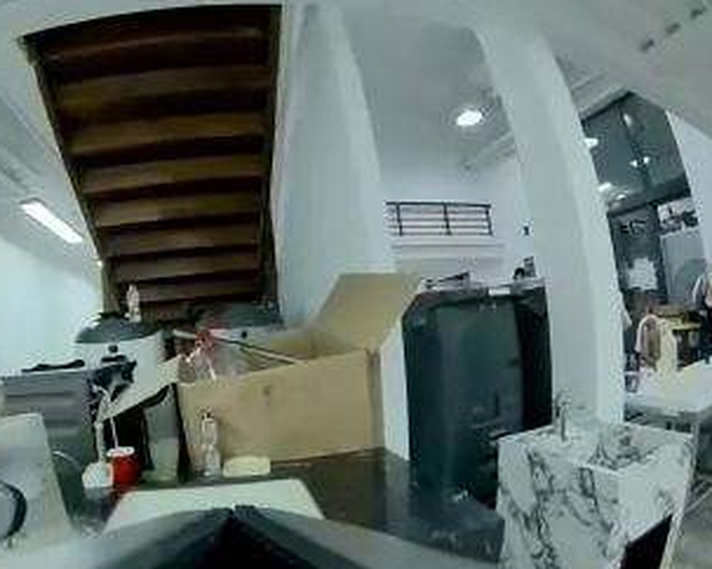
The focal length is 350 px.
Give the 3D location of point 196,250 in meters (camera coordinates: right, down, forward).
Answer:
(-1.205, -0.288, 2.546)

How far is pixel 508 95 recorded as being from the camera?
67.97 inches

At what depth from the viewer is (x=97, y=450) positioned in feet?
2.631

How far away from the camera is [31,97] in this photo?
1298 millimetres

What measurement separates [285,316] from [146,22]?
2192 mm

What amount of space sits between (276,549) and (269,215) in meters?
2.497

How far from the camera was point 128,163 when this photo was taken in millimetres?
1845

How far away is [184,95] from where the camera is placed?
5.459 feet

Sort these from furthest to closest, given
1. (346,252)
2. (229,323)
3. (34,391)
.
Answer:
(229,323) → (346,252) → (34,391)

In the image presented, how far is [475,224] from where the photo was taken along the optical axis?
7372 millimetres

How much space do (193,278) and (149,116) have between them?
141.0 centimetres

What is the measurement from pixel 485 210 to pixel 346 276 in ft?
22.983

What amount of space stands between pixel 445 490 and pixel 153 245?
2381 mm

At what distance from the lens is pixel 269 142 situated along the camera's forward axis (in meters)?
2.050

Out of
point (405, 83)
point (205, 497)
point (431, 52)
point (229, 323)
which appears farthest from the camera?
point (405, 83)

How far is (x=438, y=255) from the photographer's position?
272.95 inches

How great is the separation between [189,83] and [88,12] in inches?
25.07

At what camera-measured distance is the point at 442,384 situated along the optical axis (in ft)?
4.640

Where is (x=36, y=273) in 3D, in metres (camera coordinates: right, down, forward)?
(-3.518, -0.231, 2.930)

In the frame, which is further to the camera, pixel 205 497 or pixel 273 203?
pixel 273 203

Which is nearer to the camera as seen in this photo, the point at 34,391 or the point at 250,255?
the point at 34,391

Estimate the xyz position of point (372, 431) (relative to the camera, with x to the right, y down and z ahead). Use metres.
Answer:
(0.063, 0.419, 1.001)

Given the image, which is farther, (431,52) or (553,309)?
(431,52)
